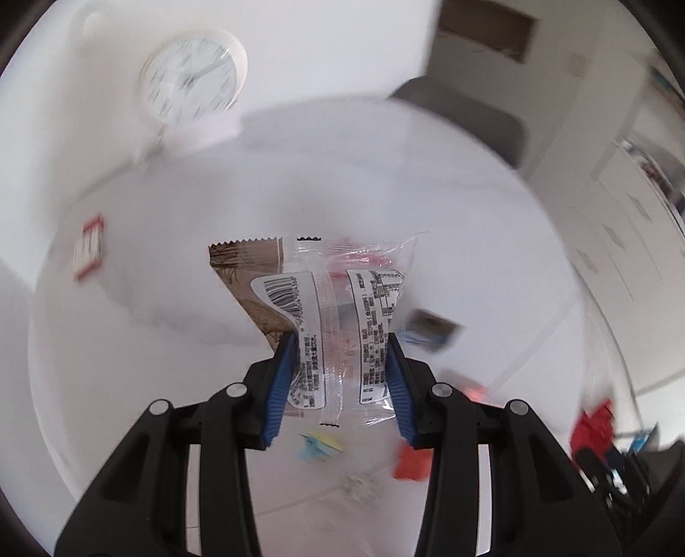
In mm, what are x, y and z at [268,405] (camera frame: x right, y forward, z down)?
(-22, 74, 40)

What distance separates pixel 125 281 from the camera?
34.6cm

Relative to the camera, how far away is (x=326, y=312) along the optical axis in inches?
4.60

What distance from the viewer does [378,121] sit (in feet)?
1.991

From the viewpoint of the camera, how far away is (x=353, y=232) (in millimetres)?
413

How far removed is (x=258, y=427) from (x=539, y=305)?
486 millimetres

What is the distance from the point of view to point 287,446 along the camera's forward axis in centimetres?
25.9

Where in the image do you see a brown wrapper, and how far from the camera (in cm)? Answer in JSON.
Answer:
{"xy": [246, 274], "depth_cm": 12.8}

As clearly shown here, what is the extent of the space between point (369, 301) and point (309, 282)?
0.097ft

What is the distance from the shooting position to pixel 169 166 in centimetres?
49.4

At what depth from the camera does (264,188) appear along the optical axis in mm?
455

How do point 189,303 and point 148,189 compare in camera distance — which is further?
point 148,189

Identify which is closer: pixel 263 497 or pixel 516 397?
pixel 263 497

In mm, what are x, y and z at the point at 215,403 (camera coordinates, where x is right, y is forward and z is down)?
(-38, 69, 38)

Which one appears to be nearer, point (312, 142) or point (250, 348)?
point (250, 348)

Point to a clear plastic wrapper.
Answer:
(342, 317)

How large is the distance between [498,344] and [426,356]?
0.123 m

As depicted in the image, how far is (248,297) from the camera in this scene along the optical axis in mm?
123

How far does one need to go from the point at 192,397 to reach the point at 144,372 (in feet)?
0.289

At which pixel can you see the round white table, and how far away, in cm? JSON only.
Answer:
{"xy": [171, 385], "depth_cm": 27.8}
